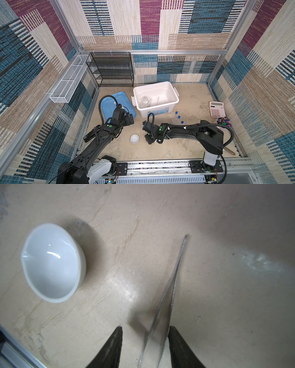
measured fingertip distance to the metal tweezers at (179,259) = 0.071 m
